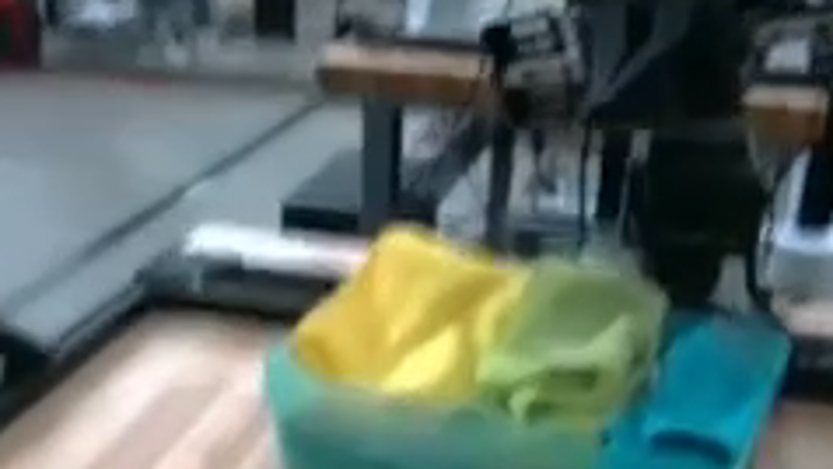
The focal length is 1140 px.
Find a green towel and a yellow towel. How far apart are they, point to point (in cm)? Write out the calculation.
Green towel: pixel (565, 372), depth ≈ 59.3 cm
Yellow towel: pixel (400, 330), depth ≈ 65.3 cm
Offset across the image ≈ 9.3 cm
Depth offset = 65.3 − 59.3 = 6.0 cm
Total distance = √(offset across the image² + depth offset²) = √(9.3² + 6.0²) = 11.1 cm
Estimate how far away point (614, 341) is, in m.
0.611
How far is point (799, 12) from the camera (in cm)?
52.4
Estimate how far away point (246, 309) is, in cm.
80.5
